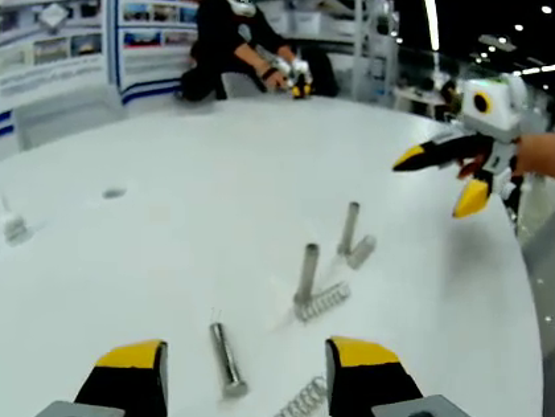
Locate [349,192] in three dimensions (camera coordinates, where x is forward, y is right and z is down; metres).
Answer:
(0.434, 0.114, -0.025)

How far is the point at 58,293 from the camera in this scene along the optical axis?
0.197m

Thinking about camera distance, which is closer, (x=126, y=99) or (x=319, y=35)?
(x=126, y=99)

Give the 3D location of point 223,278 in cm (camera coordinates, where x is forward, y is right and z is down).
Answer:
(25.1, -4.9, 6.5)

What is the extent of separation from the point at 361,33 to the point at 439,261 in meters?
2.222

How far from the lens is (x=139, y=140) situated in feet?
2.079

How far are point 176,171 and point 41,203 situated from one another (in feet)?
0.812

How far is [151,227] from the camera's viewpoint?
1.023ft

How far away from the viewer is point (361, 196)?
426 mm

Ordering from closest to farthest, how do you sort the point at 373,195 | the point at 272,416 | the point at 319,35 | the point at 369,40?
the point at 272,416
the point at 373,195
the point at 319,35
the point at 369,40

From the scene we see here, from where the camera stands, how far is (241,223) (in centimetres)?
33.6

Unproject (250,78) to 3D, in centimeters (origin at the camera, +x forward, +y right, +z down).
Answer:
(148.0, -13.9, -74.1)

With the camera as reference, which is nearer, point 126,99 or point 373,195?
point 373,195

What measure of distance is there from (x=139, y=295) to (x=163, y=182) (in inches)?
9.79

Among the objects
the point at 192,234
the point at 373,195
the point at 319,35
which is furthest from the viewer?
the point at 319,35

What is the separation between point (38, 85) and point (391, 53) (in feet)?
11.977

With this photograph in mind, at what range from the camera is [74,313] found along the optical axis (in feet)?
0.603

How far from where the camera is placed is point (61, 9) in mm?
1100

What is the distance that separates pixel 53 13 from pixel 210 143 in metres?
1.795

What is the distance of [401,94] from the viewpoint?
15.818 feet

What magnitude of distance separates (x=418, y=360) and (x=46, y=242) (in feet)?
1.343

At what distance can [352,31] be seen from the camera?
238.3cm

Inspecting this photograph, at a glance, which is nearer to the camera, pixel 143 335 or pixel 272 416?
pixel 272 416
